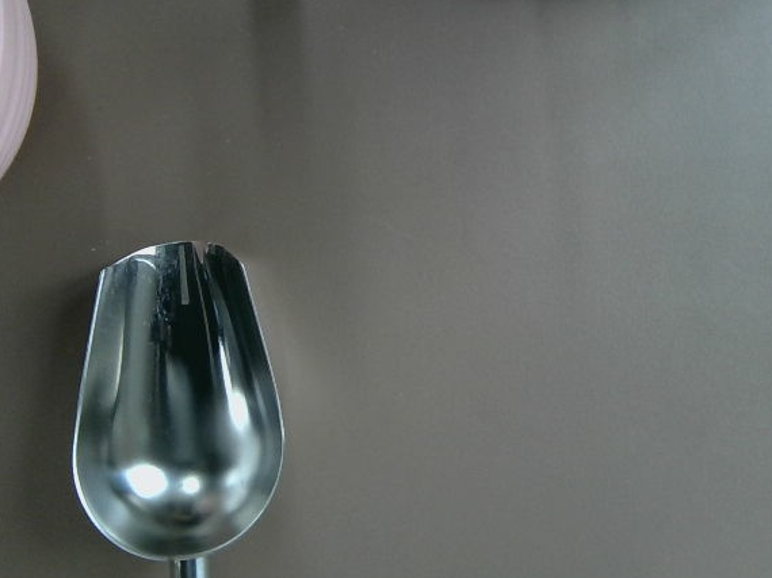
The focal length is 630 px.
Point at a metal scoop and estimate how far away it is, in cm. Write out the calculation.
Position in the image: (178, 458)
Opposite edges: (77, 414), (279, 414)
Size in the image = 279 − 77 = 202 px
Physical size ≈ 9.5 cm
Distance from the camera = focal length × physical size ÷ size in the image = 630 × 9.5 ÷ 202 = 29.6 cm
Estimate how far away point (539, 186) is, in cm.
33.4
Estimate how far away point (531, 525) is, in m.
0.339
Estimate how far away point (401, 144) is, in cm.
33.0
